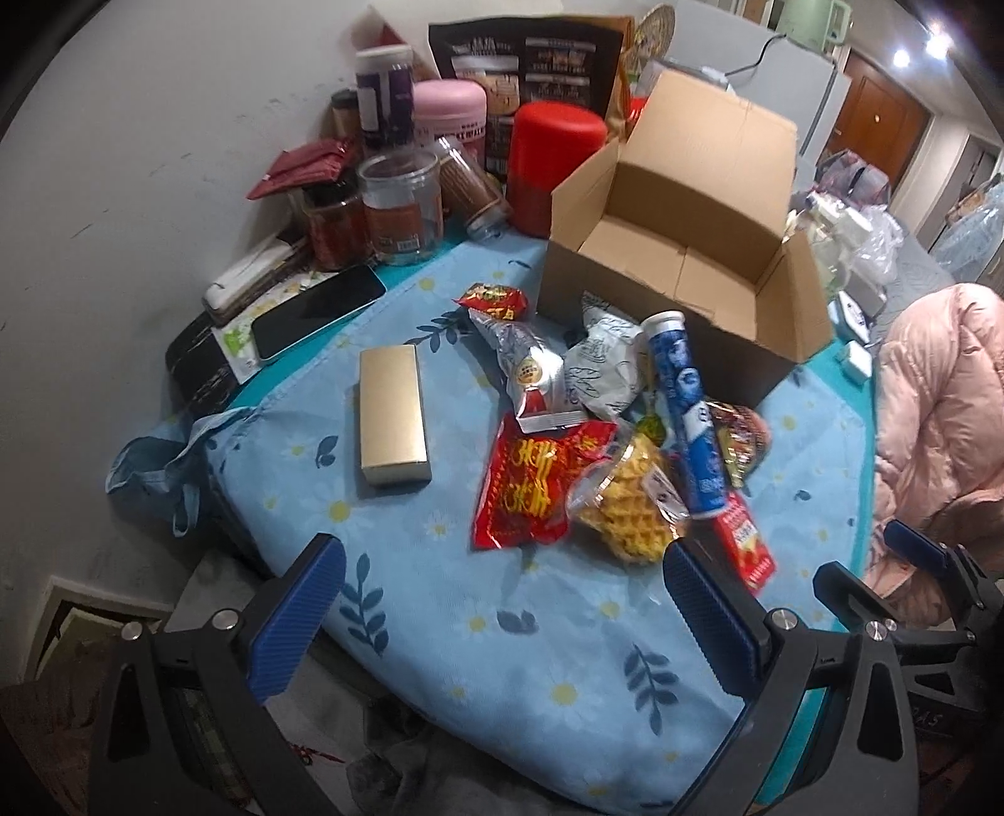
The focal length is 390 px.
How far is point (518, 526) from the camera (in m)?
0.24
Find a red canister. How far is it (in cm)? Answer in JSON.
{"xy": [551, 156], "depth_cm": 31.7}
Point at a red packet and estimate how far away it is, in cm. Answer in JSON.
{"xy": [534, 484], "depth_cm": 24.1}
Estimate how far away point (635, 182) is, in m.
0.39
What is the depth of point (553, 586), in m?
0.24
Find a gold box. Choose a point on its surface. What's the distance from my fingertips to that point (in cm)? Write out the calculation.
Where the fingertips would meet: pixel (499, 524), depth ≈ 13.1 cm
Gold box: pixel (392, 413), depth ≈ 25.6 cm
Forward = object depth - fingertip depth = 25.6 - 13.1 = 12.5 cm
Right of the fingertips ≈ -7.3 cm
Down from the fingertips ≈ -4.1 cm
Total distance = √(forward² + right² + down²) = √(12.5² + (-7.3)² + (-4.1)²) = 15.0 cm
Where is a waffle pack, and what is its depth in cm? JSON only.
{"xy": [627, 508], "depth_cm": 23.0}
